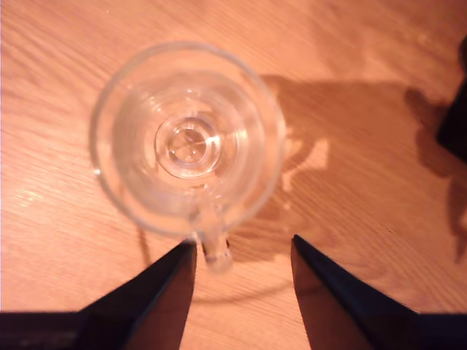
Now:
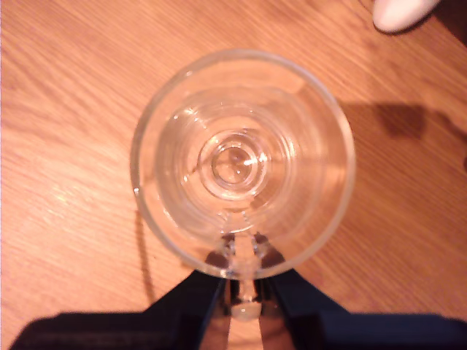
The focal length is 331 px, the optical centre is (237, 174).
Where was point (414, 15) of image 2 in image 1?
out of view
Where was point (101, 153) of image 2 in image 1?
[54, 104]
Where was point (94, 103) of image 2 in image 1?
[43, 55]
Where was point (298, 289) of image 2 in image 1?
on the gripper
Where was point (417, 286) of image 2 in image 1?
[365, 214]
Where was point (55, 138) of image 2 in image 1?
[7, 92]
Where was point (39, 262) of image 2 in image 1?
[3, 214]
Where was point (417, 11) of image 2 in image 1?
out of view
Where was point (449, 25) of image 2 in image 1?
out of view
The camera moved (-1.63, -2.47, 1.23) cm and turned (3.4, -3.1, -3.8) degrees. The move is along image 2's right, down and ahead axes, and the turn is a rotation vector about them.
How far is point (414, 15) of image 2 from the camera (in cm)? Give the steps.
Same point in image 1: out of view, so can't triangulate
Depth by eye ≈ 19.5 cm
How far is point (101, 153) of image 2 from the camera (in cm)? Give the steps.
Same point in image 1: (54, 104)
Lens distortion: small
Corrected for the turn = (54, 104) rotated by (-3.4, 3.1, 3.8) degrees = (83, 115)
Shift in y = 115 − 153 = -38 px
Pixels from centre = 115 − 174 = -59 px
Depth = (focal length × move down − pixels from centre × move ahead) / shift = (331 × (-2.47) − (-59) × 1.23) / (-38) = (-817.57 − (-72.57)) / (-38) = -745 / (-38) = 19.6 cm
